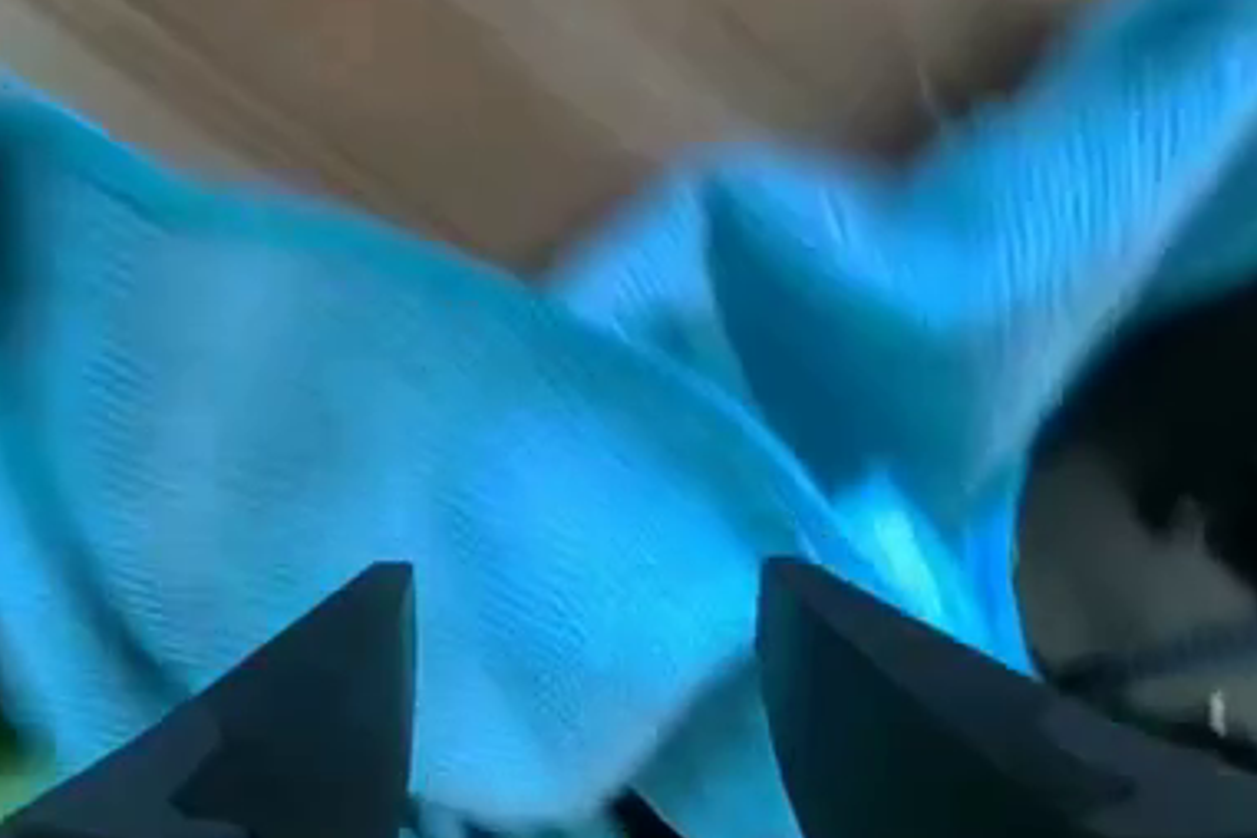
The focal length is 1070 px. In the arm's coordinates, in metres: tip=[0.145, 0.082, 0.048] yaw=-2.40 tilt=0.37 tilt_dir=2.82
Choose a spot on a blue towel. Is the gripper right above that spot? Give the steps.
Blue towel: at (410, 453)
Where the gripper would land: (483, 280)
Error right in the image ≈ -0.014 m
Error up in the image ≈ -0.010 m
Image right, in the arm's axes = (cos(yaw), sin(yaw)) = (cos(-2.40), sin(-2.40)) = (-0.737, -0.675)
Image up, in the arm's axes = (-sin(yaw), cos(yaw)) = (0.675, -0.737)
Move = error right × image right + error up × image up = -0.014 × (-0.737, -0.675) + (-0.010) × (0.675, -0.737) = (0.004, 0.017) m
New position = tip + move = (0.145, 0.082) + (0.004, 0.017) = (0.149, 0.099) m
Length of the move = √(0.004² + 0.017²) = 0.017 m
Lined up (within 0.02 m)? 0.017 < 0.02, so yes
